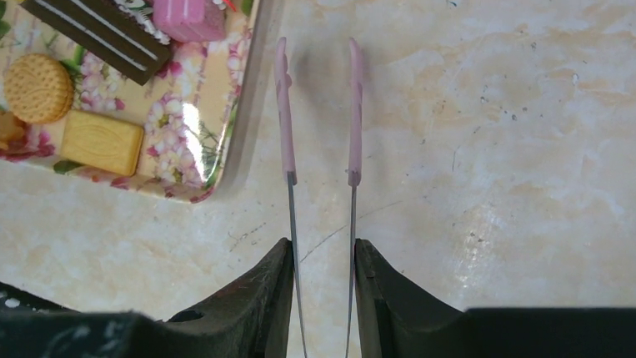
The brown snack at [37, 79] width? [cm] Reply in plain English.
To grasp the brown snack at [37, 79], the gripper must open about 4.9 cm.
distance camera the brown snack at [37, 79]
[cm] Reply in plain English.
Looking through the camera, the brown snack at [37, 79] is about 24.4 cm away.
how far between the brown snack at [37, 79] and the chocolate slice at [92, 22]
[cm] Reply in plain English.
Measured point to point, the brown snack at [37, 79] and the chocolate slice at [92, 22] are 8.8 cm apart.
